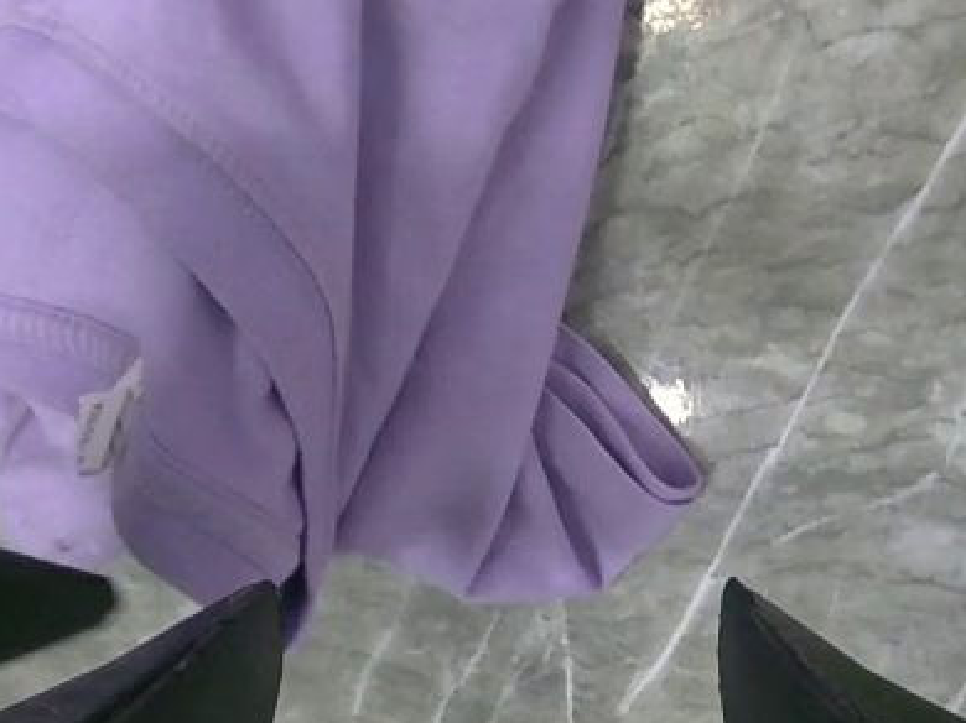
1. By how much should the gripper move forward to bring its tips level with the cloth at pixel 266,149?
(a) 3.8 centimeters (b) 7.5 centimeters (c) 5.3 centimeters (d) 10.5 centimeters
d
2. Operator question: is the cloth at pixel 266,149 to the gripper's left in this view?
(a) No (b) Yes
b
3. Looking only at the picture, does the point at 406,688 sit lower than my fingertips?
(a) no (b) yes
b
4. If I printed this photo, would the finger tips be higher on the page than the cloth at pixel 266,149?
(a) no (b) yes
a
